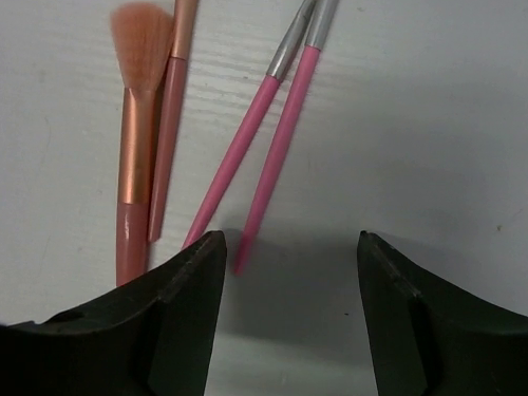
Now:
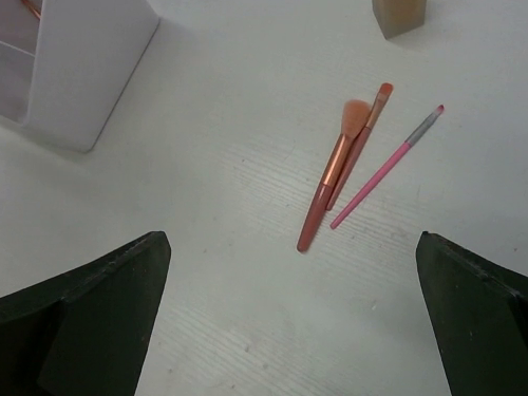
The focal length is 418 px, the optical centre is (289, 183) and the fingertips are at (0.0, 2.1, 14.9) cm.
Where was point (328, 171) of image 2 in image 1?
[127, 176]
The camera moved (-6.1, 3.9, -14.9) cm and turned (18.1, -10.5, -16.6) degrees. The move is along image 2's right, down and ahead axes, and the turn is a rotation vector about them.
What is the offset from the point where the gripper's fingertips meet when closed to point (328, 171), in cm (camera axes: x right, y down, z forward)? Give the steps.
Match in image 1: (127, 176)
Lens distortion: small
With the camera's turn undone = (127, 176) rotated by (-18.1, 10.5, 16.6) degrees = (196, 272)
Parallax in x = 196 - 328 = -132 px
Pixels from centre = 196 - 289 = -93 px
Depth = (focal length × move right - pixels from centre × move ahead) / parallax = (418 × (-6.1) - (-93) × (-14.9)) / (-132) = (-2549.8 - 1385.7) / (-132) = -3935.5 / (-132) = 29.8 cm
Right of the camera = (x - centre x) × depth / focal length = (328 - 289) × 29.8 / 418 = 2.8 cm
Down from the camera = (y - centre y) × depth / focal length = (171 - 183) × 29.8 / 418 = -0.9 cm
From the fingertips = (right, down, depth) - fingertips = (2.8, -0.9, 29.8) - (0.0, 2.1, 14.9) = (2.8, -3.0, 14.9) cm
Between the fingers? no
